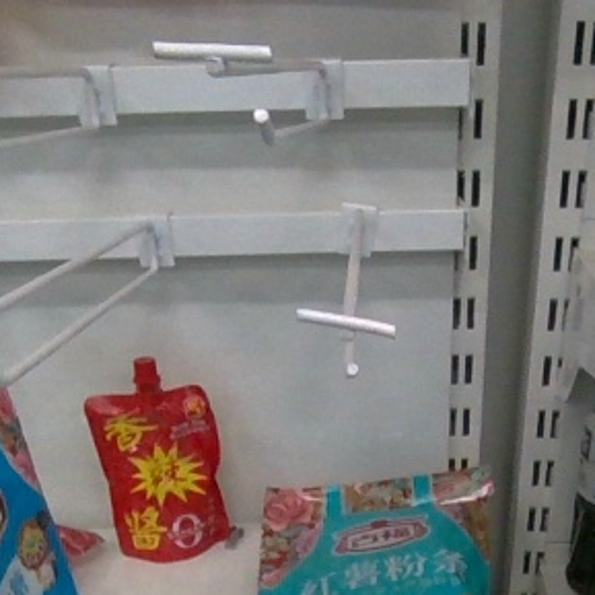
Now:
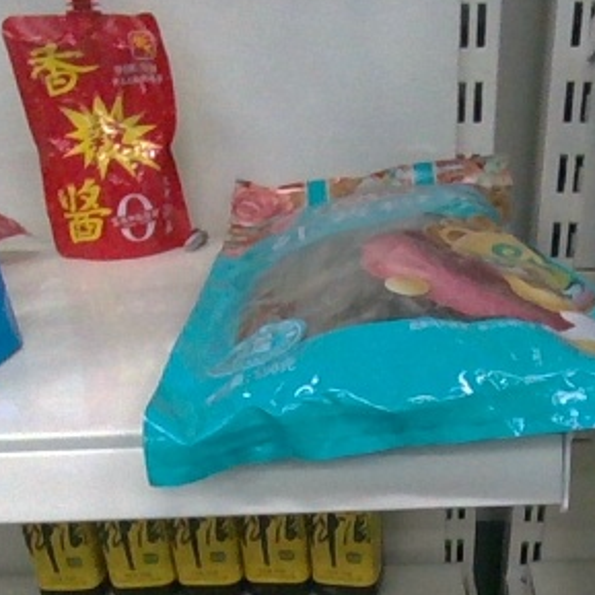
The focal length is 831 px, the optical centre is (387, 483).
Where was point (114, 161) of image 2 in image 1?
[170, 493]
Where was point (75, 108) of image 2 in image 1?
[139, 456]
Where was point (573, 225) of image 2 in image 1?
[545, 509]
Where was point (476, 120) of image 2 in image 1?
[465, 433]
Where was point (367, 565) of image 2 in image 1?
out of view
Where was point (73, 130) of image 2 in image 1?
[137, 472]
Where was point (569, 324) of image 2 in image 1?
out of view
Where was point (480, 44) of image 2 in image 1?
[468, 381]
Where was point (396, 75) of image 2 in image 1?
[399, 406]
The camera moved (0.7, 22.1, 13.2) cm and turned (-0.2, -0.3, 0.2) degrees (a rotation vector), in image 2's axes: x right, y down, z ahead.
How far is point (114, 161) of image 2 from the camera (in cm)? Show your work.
Same point in image 1: (170, 493)
Lens distortion: small
Corrected for the turn = (170, 493) rotated by (0.2, 0.3, -0.2) degrees = (175, 491)
Disparity in y = 491 − 161 = 330 px
Pixels from centre = 491 − 483 = 8 px
Depth = (focal length × move down − pixels from centre × move ahead) / disparity = (831 × 22.1 − 8 × 13.2) / 330 = (18365.1 − 105.6) / 330 = 18259.5 / 330 = 55.3 cm
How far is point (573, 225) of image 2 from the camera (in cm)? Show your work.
Same point in image 1: (545, 509)
Lens distortion: small
Corrected for the turn = (545, 509) rotated by (0.2, 0.3, -0.2) degrees = (550, 506)
Disparity in y = 506 − 225 = 281 px
Pixels from centre = 506 − 483 = 23 px
Depth = (focal length × move down − pixels from centre × move ahead) / disparity = (831 × 22.1 − 23 × 13.2) / 281 = (18365.1 − 303.6) / 281 = 18061.5 / 281 = 64.3 cm
